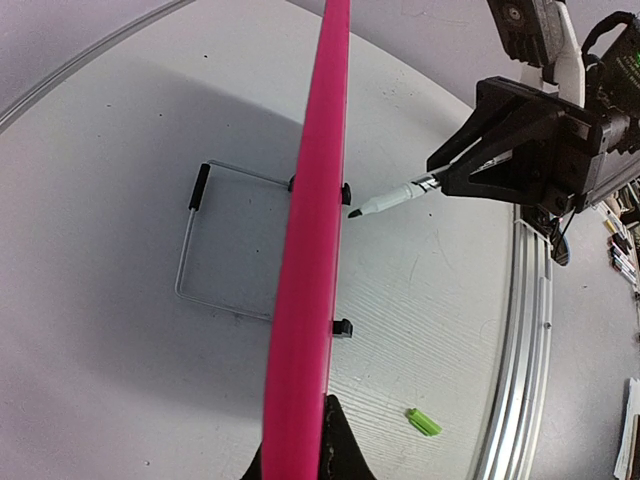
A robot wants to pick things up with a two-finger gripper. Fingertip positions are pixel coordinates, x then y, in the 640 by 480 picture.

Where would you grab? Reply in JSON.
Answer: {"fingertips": [[184, 184], [214, 191]]}

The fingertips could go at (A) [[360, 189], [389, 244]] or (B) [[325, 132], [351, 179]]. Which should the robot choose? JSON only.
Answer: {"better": "A", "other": "misses"}

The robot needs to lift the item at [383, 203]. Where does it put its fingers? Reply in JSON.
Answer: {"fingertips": [[367, 192], [392, 237]]}

